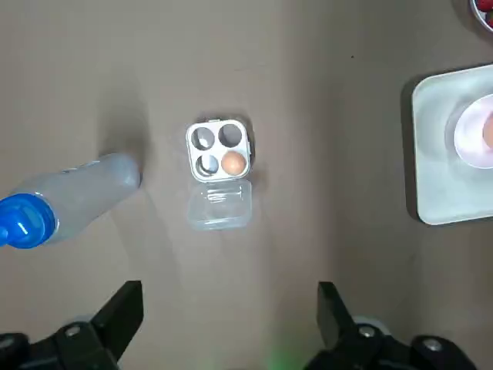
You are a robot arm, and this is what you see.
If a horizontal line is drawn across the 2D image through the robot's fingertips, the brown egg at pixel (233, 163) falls above it.
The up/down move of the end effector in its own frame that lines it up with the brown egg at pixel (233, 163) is 1.9 inches up.
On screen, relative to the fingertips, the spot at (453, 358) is lower.
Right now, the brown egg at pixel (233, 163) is 13.8 inches from the gripper tips.
